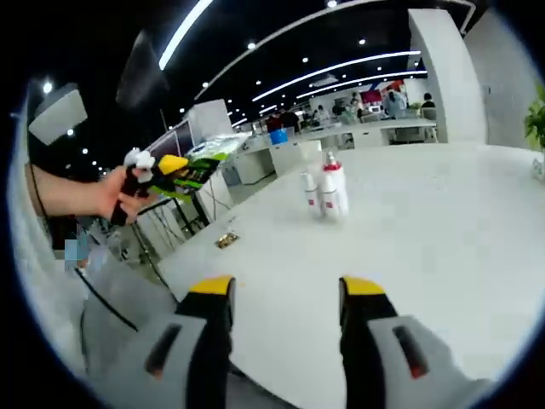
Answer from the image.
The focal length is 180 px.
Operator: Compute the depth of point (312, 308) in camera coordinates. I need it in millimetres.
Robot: Roughly 217 millimetres
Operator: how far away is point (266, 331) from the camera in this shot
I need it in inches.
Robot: Roughly 7.8 inches
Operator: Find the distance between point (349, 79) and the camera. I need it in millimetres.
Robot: Roughly 4532 millimetres
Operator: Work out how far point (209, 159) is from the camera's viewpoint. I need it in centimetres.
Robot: Roughly 23.7 centimetres
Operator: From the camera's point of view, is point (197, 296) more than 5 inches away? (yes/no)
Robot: No
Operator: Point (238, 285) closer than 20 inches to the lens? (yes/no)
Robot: Yes
